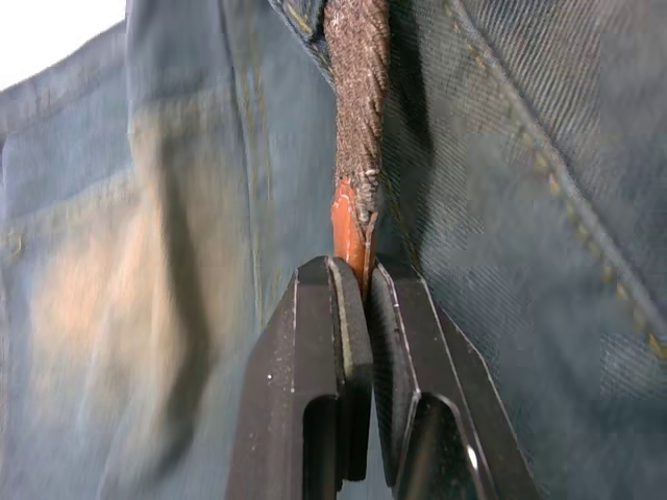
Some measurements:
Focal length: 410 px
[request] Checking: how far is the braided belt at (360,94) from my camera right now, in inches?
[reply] Approx. 3.3 in.
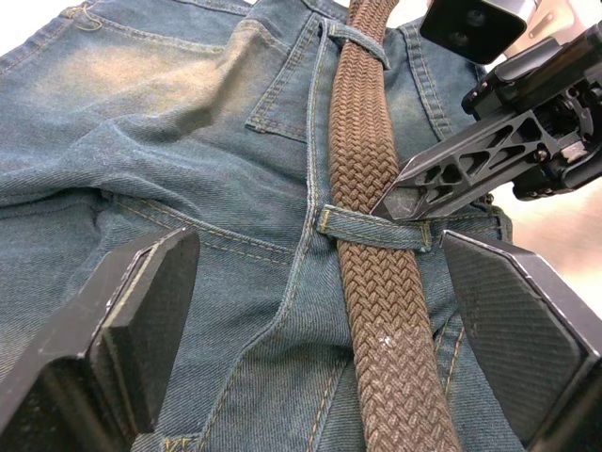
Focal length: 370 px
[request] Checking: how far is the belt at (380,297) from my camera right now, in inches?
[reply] Approx. 5.8 in.
